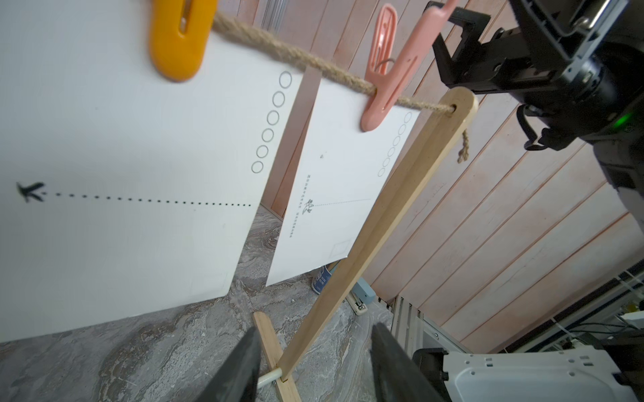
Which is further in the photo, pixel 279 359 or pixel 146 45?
pixel 279 359

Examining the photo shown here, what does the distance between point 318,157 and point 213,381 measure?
0.10 metres

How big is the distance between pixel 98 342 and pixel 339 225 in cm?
40.3

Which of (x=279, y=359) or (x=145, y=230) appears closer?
(x=145, y=230)

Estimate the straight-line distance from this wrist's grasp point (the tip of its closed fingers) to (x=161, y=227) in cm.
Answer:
8.4

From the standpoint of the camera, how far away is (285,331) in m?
0.46

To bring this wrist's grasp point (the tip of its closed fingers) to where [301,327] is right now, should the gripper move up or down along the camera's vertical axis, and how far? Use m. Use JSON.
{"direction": "down", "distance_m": 0.118}

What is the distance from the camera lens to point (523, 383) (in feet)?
1.01

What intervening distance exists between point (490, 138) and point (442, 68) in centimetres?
37.4

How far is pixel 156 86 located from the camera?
0.250 feet

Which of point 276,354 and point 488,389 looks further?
point 276,354

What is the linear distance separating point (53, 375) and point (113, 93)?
417 millimetres

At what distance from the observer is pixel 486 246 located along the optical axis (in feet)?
1.93

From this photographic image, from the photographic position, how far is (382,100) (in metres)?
0.12

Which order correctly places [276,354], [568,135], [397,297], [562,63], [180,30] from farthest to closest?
1. [397,297]
2. [276,354]
3. [568,135]
4. [562,63]
5. [180,30]

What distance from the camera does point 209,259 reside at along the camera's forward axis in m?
0.13

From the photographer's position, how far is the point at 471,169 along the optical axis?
0.56 meters

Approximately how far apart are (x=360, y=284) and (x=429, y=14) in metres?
0.55

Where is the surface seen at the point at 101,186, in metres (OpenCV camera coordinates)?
(-0.081, -0.007, 0.085)

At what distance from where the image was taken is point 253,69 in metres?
0.09

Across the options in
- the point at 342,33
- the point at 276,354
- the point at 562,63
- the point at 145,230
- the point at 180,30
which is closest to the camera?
the point at 180,30

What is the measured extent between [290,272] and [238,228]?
0.07 m

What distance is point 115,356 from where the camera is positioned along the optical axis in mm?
324

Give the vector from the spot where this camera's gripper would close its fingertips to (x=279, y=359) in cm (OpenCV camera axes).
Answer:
(-6.4, 19.8, 29.1)

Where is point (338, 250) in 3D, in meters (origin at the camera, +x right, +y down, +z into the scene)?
(0.020, 0.039, 0.210)

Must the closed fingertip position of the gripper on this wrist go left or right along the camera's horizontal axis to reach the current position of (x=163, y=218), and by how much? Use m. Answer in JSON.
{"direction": "left", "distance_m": 0.071}

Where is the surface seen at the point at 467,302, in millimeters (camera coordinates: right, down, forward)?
(434, 261, 648)
